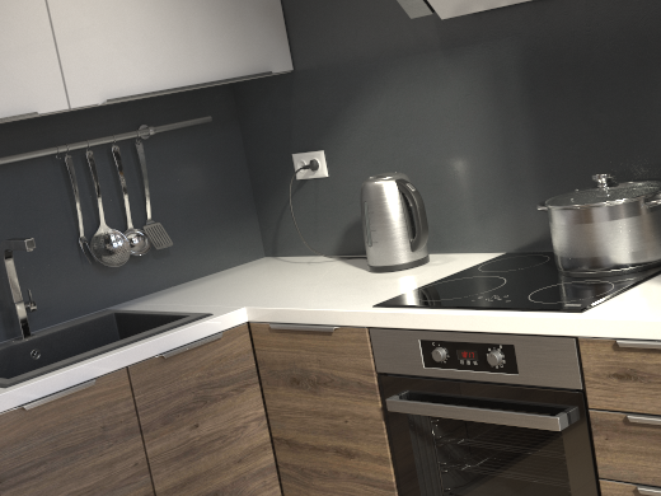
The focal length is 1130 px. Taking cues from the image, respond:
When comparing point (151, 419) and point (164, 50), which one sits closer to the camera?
point (151, 419)

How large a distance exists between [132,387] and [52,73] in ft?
2.82

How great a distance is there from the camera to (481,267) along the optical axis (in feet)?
9.72

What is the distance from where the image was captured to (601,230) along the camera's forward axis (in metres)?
2.56

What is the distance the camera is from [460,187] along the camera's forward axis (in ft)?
10.5

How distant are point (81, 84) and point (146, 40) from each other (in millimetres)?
255

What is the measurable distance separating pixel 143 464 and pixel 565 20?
5.03ft

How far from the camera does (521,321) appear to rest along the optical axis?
2389mm

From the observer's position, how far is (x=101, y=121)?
3446 mm

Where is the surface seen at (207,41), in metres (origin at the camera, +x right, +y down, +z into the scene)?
(-0.36, -0.61, 3.33)

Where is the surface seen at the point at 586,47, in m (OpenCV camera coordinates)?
(0.64, -0.50, 2.81)

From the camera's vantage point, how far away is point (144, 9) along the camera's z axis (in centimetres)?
318

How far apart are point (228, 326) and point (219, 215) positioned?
0.82 meters

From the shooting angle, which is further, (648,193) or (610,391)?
(648,193)

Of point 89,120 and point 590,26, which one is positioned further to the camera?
point 89,120

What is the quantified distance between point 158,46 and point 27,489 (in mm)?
1303

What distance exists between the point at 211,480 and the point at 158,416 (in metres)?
0.25

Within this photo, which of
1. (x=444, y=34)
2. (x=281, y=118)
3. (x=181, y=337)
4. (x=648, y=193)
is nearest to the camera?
(x=648, y=193)

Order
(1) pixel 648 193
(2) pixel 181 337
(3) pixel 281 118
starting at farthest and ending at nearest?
(3) pixel 281 118, (2) pixel 181 337, (1) pixel 648 193

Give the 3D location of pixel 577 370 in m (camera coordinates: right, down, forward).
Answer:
(0.51, 0.25, 2.32)

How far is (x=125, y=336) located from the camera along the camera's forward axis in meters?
3.29

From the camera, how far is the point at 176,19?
128 inches

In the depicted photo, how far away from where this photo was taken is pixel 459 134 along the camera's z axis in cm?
316
